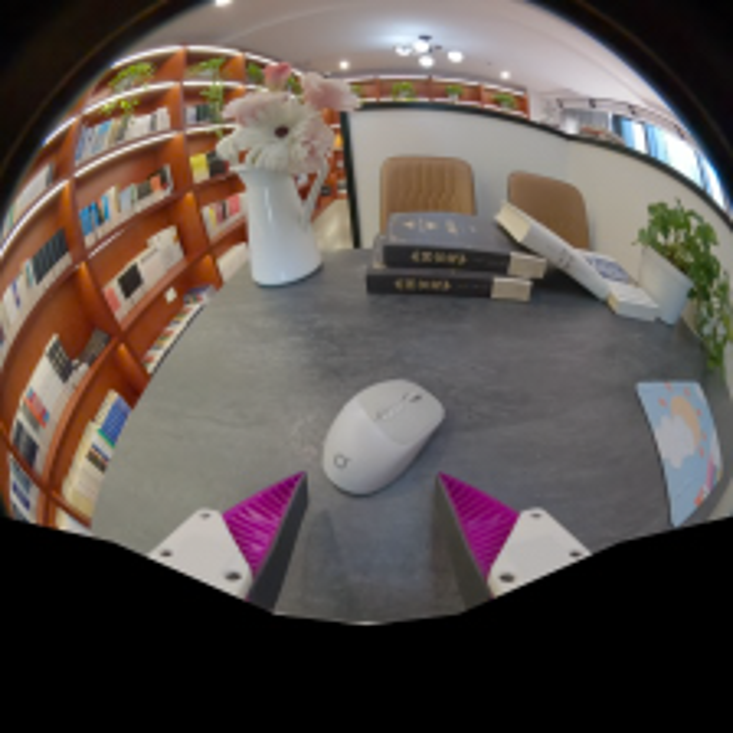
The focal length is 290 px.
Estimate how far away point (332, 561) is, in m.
0.162
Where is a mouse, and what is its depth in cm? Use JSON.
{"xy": [384, 430], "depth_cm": 19.4}
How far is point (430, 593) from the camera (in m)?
0.139
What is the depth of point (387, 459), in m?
0.188
